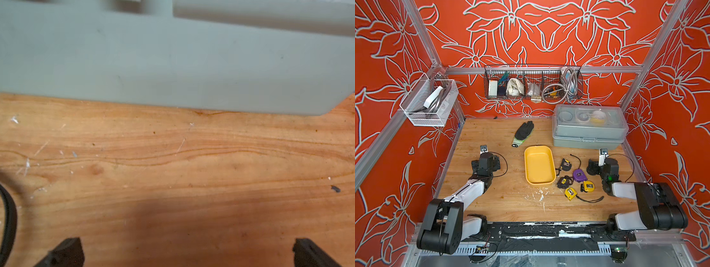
fingertip move to the grey case at (x=122, y=51) (cm; positive means right and up and forward):
-4.3, 6.8, 7.5
the black strap at (x=11, y=219) lateral displacement from the gripper axis (cm; count right as positive):
-10.9
forward reach from the fingertips to the black strap at (x=11, y=219) (cm):
3.0
